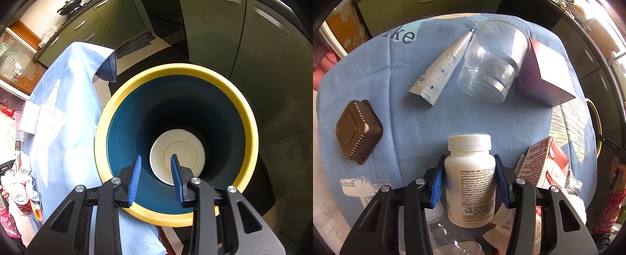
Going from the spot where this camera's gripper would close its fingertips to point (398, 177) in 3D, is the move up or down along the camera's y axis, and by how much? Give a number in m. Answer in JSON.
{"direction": "down", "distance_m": 0.020}

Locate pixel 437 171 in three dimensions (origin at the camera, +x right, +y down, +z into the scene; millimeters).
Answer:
(-23, 31, 85)

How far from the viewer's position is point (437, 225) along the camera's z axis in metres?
0.11

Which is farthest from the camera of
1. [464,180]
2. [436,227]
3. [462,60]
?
[462,60]

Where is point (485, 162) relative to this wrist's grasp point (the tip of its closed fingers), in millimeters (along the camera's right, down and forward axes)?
(13, -11, -46)

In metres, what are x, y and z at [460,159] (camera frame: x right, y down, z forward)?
(-0.006, 0.021, 0.082)

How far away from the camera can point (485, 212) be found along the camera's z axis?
0.265 ft

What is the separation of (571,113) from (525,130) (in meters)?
0.13

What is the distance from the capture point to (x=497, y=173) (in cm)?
9.1

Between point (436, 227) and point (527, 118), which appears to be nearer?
point (436, 227)

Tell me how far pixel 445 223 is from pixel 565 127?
0.760 feet

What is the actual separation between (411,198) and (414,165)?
0.07m

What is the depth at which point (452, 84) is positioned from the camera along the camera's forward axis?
13.9 cm

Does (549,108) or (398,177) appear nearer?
(398,177)

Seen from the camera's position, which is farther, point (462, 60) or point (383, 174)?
point (462, 60)

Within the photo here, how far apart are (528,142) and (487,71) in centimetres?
10.1

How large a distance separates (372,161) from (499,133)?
0.526 ft

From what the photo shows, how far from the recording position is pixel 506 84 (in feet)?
0.35

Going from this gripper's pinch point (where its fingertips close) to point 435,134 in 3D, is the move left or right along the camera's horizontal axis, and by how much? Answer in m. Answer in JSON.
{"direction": "left", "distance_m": 0.036}

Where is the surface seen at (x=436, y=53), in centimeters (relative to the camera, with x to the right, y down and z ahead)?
(-4.5, -10.5, 14.0)

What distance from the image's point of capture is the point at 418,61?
0.14 meters

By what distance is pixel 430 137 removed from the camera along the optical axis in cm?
12.6

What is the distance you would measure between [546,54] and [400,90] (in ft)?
0.63

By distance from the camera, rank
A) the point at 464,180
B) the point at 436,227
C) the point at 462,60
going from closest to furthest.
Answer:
the point at 464,180 < the point at 436,227 < the point at 462,60

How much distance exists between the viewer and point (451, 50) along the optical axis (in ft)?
0.40

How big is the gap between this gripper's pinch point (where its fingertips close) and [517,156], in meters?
0.06

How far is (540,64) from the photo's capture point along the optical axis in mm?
102
